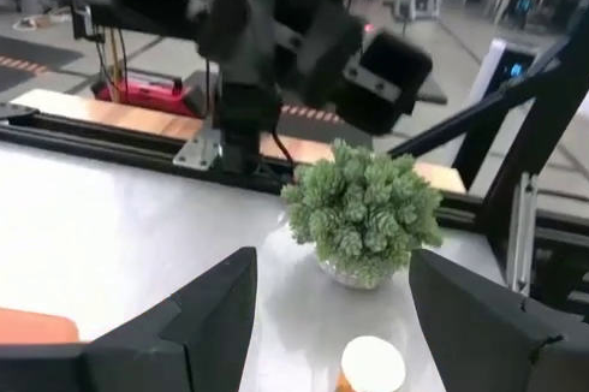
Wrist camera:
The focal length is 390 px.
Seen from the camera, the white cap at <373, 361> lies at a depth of 11.0 inches.
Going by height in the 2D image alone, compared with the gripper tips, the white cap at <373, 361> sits lower.
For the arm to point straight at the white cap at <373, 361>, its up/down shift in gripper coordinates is 5.9 inches down.
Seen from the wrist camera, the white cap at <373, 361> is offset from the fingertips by 1.6 inches to the right.
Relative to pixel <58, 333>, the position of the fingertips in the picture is higher.
